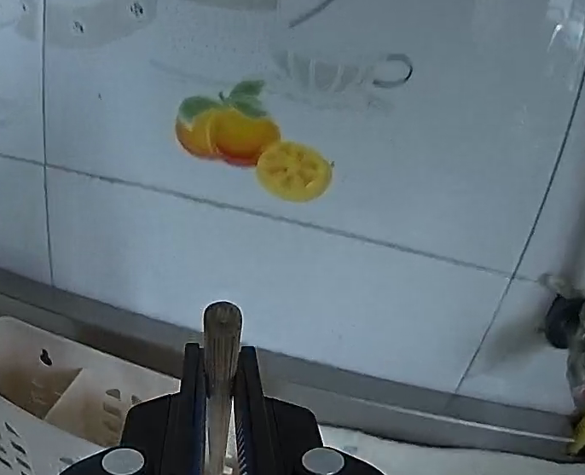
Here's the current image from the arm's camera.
(1) Based on this photo, what's the distance between the point at (x=449, y=375) and the point at (x=182, y=278) in centimetres? Tell me briefly.
Solution: Best guess: 20.9 cm.
(2) So how far away from us is the point at (x=268, y=451) in this picture in centimetres? Tell me briefly.
Solution: Looks like 8.6 cm.
(3) Could you estimate how far the point at (x=26, y=115) is from the camera in centimetres? Tell me briefly.
Solution: Around 32.4 cm.
(4) Compute the depth of the point at (x=258, y=287) in camera coordinates. Measure in centimetres. Tell me briefly.
Solution: Roughly 36.0 cm.
(5) What distance separates the point at (x=356, y=128) from the camera in centimetres? Tell me briefly.
Solution: Maybe 29.6 cm.
